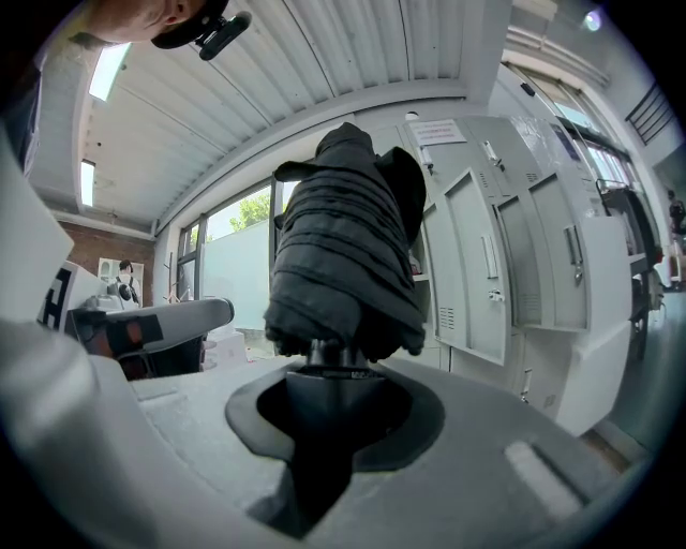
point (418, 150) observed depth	51 centimetres
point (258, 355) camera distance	150 centimetres
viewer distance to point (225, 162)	147 centimetres
